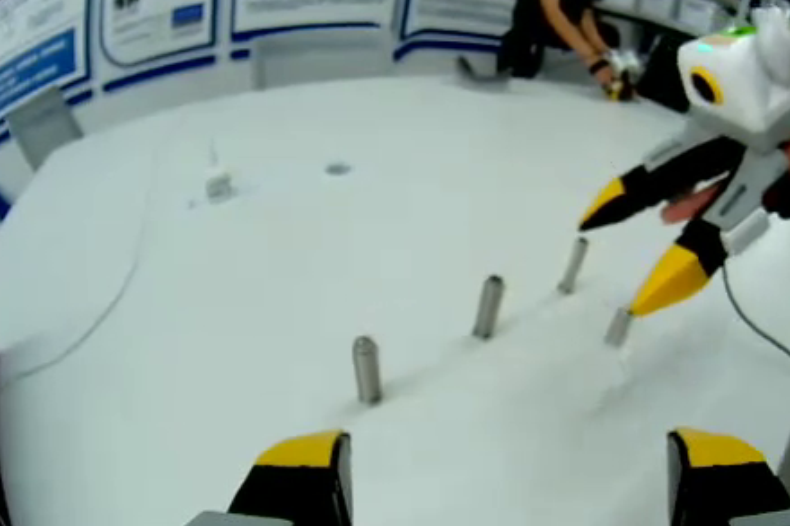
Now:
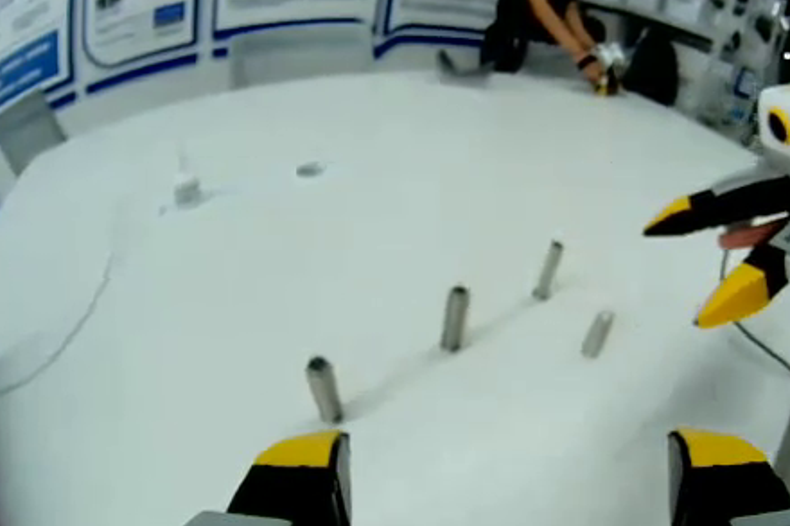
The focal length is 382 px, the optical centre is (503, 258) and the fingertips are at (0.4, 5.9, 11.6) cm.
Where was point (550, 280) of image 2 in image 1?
[575, 275]
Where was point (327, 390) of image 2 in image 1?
[370, 368]
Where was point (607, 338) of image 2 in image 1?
[628, 332]
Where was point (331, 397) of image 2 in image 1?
[372, 376]
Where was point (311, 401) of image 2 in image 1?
[353, 379]
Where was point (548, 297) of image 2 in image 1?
[573, 290]
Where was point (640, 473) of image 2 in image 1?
[649, 470]
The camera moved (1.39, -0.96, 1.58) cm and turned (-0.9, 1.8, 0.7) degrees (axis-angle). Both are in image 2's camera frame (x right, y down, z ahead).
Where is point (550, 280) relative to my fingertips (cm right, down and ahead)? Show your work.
In image 1: (575, 275)
Lens distortion: too large to triangulate
Depth by eye: about 33.6 cm
Right of the camera = (x - centre x) * depth / focal length = (550 - 503) * 33.6 / 382 = 4.1 cm
Down from the camera = (y - centre y) * depth / focal length = (280 - 258) * 33.6 / 382 = 1.9 cm
From the fingertips = (right, down, depth) - fingertips = (4.1, 1.9, 33.6) - (0.4, 5.9, 11.6) = (3.7, -4.0, 22.0) cm
Would closing now pinch that exact spot? no
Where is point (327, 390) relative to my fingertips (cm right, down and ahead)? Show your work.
In image 1: (370, 368)
Lens distortion: too large to triangulate
Depth by eye: about 18.8 cm
Right of the camera: about -9.8 cm
Down from the camera: about 7.4 cm
From the fingertips = (right, down, depth) - fingertips = (-9.8, 7.4, 18.8) - (0.4, 5.9, 11.6) = (-10.2, 1.5, 7.2) cm
Would closing now pinch that exact spot? no
